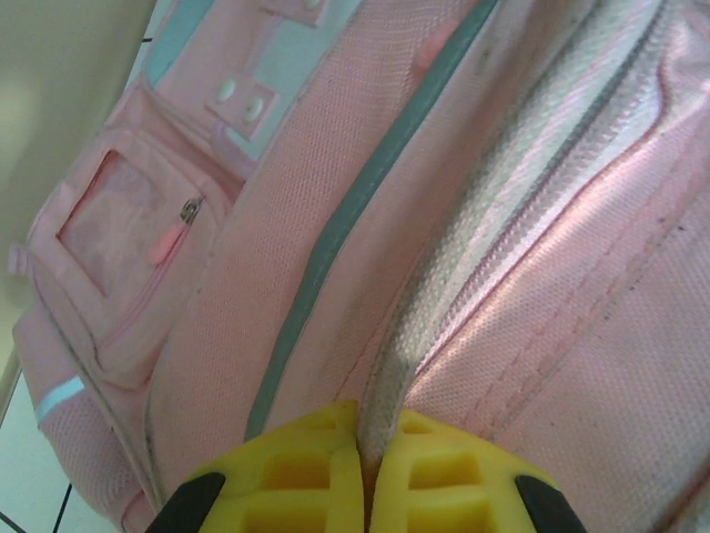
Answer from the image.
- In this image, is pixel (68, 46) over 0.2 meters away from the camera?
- yes
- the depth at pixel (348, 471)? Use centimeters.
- I'd say 7 centimeters.
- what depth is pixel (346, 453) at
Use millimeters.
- It's 70 millimeters away.
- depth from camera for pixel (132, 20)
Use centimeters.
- Roughly 41 centimeters from the viewpoint.
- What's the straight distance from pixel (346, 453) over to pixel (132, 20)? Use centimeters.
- My estimate is 47 centimeters.
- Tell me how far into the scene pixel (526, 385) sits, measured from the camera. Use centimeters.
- I'd say 13 centimeters.
